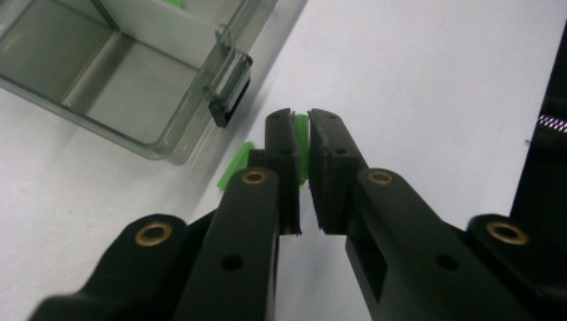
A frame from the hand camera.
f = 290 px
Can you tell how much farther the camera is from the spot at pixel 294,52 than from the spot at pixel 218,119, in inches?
It's 1.1 inches deeper.
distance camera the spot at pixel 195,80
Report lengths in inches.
It's roughly 3.9 inches from the lens.
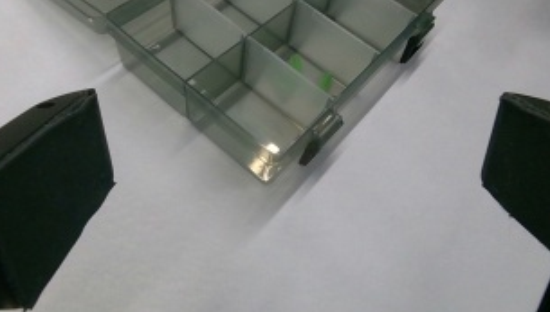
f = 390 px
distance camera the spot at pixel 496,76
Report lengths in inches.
It's roughly 11.8 inches from the lens.
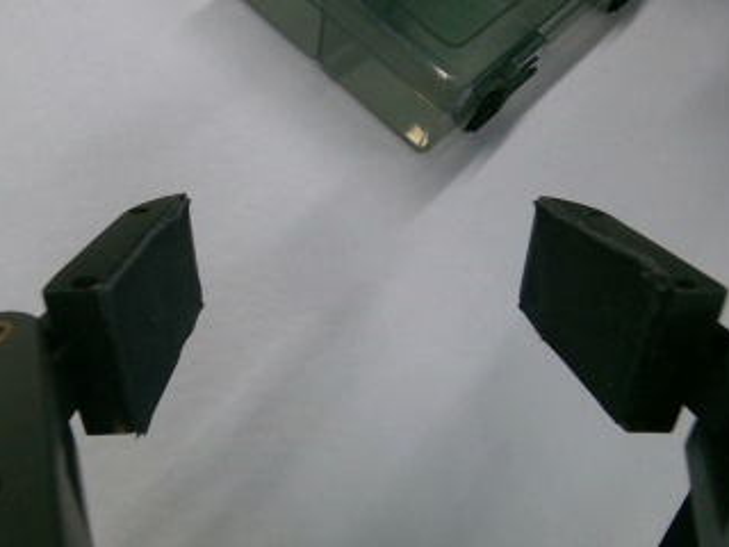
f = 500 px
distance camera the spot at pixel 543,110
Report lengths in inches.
It's roughly 9.2 inches from the lens.
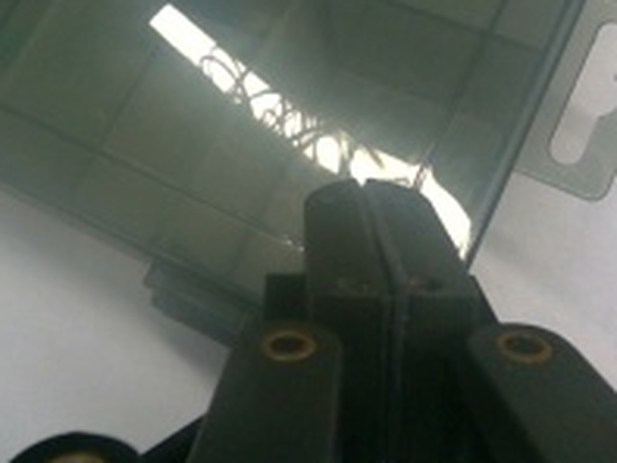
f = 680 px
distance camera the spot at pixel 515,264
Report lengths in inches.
It's roughly 6.2 inches from the lens.
